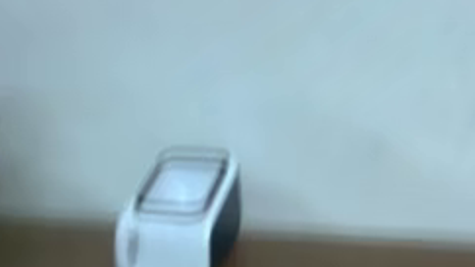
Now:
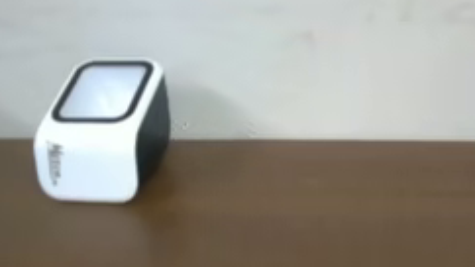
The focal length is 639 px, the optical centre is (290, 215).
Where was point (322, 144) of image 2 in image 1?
[386, 243]
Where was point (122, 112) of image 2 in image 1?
[199, 208]
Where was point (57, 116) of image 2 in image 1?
[139, 208]
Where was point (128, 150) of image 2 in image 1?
[201, 243]
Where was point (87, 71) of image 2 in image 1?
[168, 166]
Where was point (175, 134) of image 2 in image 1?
[246, 228]
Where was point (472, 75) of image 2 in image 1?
out of view
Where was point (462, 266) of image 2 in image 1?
out of view
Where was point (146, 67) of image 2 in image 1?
[223, 165]
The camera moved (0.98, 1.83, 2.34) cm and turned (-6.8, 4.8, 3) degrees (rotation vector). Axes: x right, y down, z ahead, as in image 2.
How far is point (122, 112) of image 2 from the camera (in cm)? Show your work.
Same point in image 1: (199, 208)
Lens distortion: small
With the camera's turn undone = (199, 208) rotated by (6.8, -4.8, -3) degrees = (140, 137)
Parallax in y = 137 - 112 = 25 px
Pixels from centre = 137 - 215 = -78 px
Depth = (focal length × move down - pixels from centre × move ahead) / parallax = (639 × 1.83 - (-78) × 2.34) / 25 = (1169.37 - (-182.52)) / 25 = 1351.89 / 25 = 54.1 cm
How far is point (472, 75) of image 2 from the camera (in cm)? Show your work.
Same point in image 1: out of view, so can't triangulate
Depth by eye ≈ 58.7 cm
